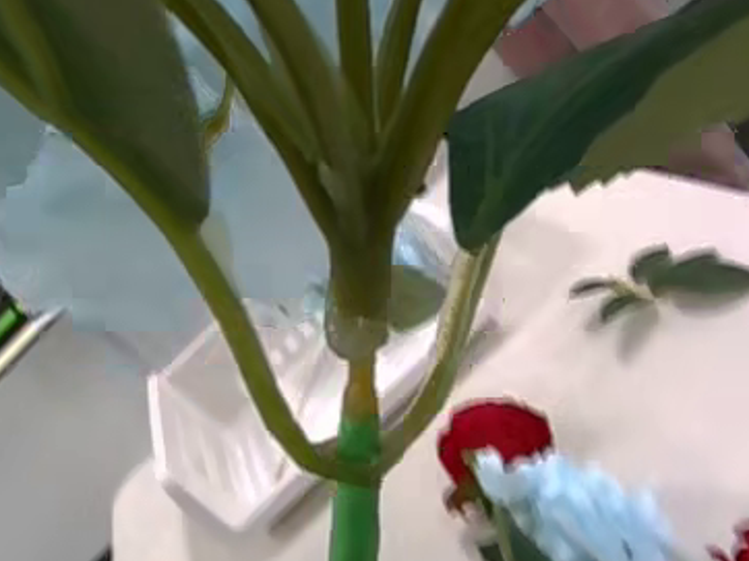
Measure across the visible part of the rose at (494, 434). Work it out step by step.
Actual size ≈ 7.5 cm
Endpoints: (445, 469), (530, 410)
Size in the image = √((530 − 445)² + (469 − 410)²) = 103 px
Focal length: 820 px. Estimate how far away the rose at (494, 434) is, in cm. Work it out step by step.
Depth = focal length × actual size / size in the image = 820 × 7.5 / 103 = 59.7 cm
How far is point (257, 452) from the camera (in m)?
0.906
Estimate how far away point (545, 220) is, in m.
0.872
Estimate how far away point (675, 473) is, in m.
0.527
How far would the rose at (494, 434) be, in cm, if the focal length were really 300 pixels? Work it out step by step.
Depth = focal length × actual size / size in the image = 300 × 7.5 / 103 = 21.8 cm
